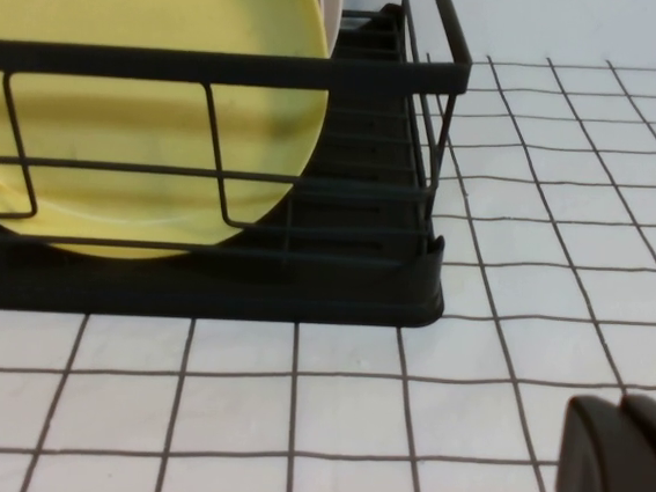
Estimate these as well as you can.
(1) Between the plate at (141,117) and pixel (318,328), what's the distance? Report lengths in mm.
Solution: The distance separating the plate at (141,117) and pixel (318,328) is roughly 133 millimetres.
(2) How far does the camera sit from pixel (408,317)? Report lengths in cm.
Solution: In camera coordinates, pixel (408,317) has a depth of 35.2 centimetres.
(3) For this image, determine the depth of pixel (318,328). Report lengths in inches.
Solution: The range from the camera to pixel (318,328) is 13.7 inches.
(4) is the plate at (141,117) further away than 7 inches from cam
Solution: Yes.
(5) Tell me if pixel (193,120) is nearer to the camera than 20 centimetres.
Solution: No.
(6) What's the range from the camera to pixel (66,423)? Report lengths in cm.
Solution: In camera coordinates, pixel (66,423) has a depth of 30.0 centimetres.
